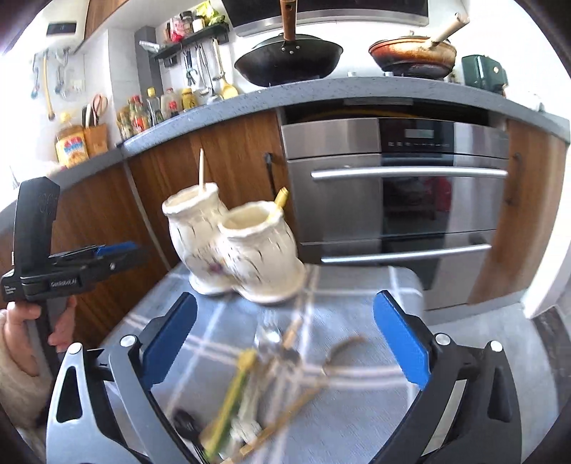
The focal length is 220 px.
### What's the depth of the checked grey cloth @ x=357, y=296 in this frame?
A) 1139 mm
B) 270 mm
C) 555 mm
B

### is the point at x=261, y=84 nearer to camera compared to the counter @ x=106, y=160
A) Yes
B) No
B

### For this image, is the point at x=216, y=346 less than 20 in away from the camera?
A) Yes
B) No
A

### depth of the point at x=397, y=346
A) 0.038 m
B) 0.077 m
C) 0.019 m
B

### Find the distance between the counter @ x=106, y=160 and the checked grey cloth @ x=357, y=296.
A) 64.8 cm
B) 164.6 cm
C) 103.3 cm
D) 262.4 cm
A

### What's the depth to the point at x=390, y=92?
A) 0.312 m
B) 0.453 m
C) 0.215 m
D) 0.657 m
A

